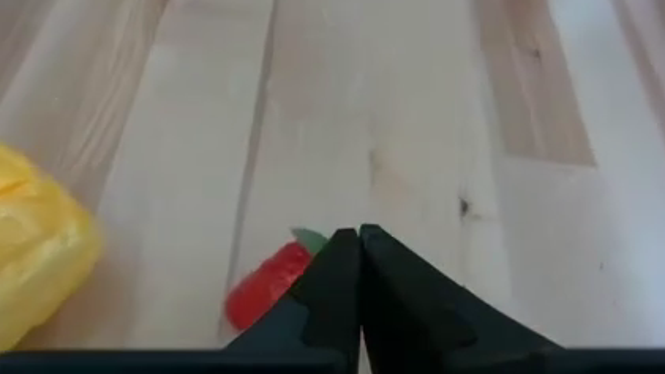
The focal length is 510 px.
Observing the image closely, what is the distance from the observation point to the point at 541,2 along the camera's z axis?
0.825 ft

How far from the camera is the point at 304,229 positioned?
0.540 ft

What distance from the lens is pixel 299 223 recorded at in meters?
0.166

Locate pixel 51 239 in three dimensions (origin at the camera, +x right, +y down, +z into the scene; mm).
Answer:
(-64, 12, 114)

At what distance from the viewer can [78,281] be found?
4.82 inches

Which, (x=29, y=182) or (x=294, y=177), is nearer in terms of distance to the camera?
(x=29, y=182)

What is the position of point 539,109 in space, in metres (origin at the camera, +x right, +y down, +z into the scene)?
(0.085, -0.032, 0.212)

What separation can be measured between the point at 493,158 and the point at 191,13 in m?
0.134

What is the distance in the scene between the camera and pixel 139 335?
139mm

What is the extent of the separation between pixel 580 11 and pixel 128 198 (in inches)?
8.96

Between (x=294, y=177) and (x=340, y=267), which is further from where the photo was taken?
(x=294, y=177)

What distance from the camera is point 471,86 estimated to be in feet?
0.697

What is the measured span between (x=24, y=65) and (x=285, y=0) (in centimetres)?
10.8

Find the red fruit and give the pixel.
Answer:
(270, 287)

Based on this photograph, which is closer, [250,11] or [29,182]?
[29,182]

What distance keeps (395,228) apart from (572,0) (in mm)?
169

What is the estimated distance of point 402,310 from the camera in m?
0.073

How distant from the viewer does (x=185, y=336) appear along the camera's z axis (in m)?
0.141
